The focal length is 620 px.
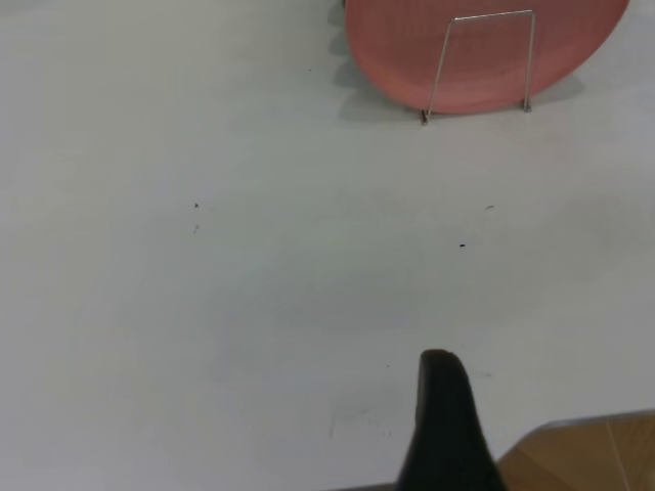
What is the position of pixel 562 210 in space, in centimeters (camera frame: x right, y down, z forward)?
(17.1, -3.2, 47.4)

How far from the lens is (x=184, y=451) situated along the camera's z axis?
1.375 ft

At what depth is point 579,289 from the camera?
0.445 meters

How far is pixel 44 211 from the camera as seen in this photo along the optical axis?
0.517 metres

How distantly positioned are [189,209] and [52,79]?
7.98 inches

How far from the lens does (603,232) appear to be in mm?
463

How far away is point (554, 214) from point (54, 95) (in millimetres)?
443

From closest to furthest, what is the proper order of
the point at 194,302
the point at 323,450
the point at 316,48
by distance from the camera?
the point at 323,450
the point at 194,302
the point at 316,48

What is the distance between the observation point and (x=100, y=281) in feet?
1.584

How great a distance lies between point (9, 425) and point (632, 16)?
1.943ft

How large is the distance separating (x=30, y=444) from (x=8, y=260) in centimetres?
15.1

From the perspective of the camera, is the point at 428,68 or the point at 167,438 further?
the point at 428,68

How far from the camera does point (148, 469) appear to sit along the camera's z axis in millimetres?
416

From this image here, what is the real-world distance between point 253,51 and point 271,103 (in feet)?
0.209

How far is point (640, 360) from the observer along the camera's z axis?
41.9 centimetres

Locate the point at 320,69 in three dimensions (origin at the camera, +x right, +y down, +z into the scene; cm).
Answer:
(-1.2, -16.3, 55.7)

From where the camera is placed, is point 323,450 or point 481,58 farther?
point 481,58

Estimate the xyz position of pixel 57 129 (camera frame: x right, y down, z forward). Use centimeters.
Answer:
(-24.2, -10.8, 55.3)

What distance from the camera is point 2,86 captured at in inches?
22.89

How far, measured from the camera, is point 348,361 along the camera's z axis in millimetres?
436

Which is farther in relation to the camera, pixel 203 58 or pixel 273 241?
pixel 203 58

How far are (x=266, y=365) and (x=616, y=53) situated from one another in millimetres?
388

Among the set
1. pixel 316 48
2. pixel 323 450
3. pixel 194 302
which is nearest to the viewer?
pixel 323 450
